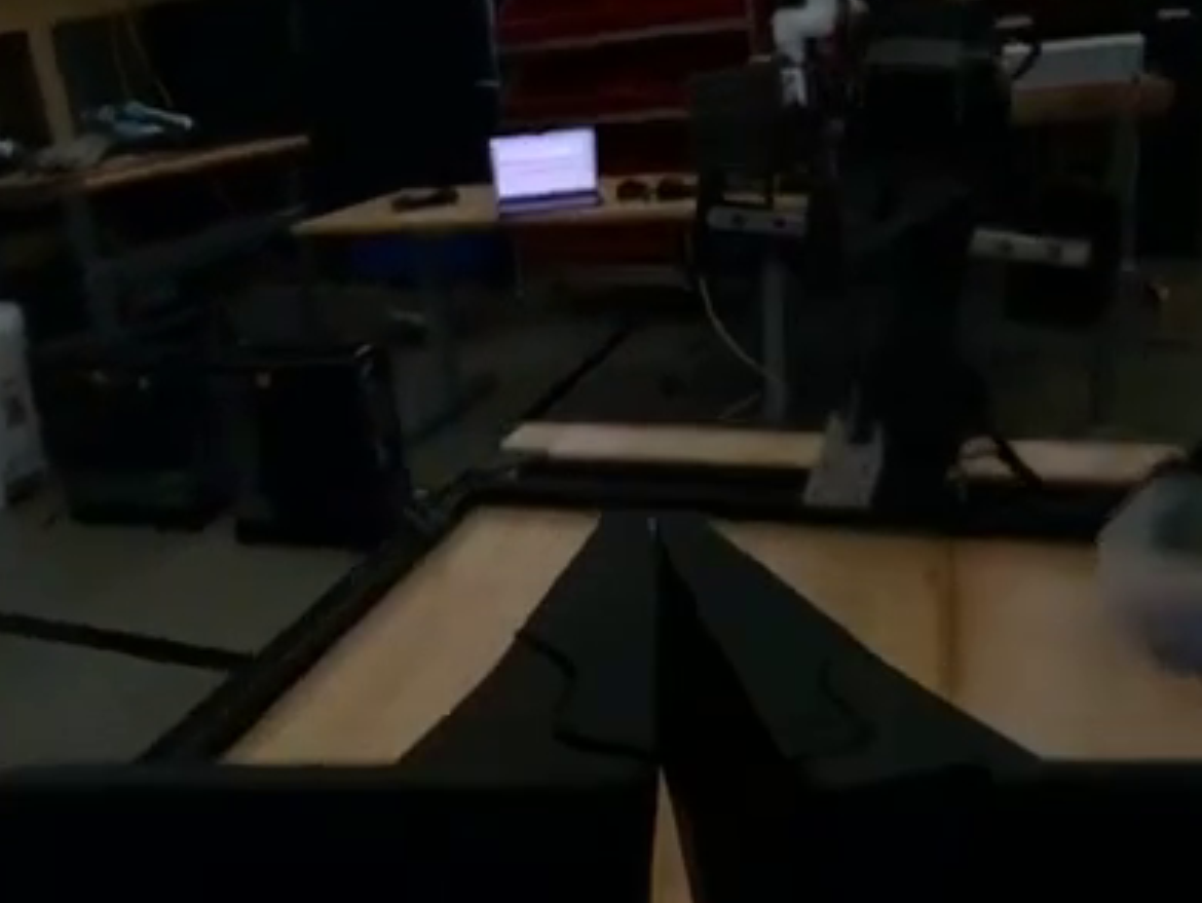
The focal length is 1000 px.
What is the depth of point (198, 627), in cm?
236.5
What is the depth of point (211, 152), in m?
3.605
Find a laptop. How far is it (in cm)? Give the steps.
Pixel: (543, 161)
Opposite edges: (496, 177), (597, 166)
Size in the image = sqrt((597 - 496)**2 + (177 - 166)**2) = 102 px
Real size ~ 30.4 cm
Distance = focal length * real size / size in the image = 1000 * 30.4 / 102 = 298.0 cm
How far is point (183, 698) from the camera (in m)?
2.109
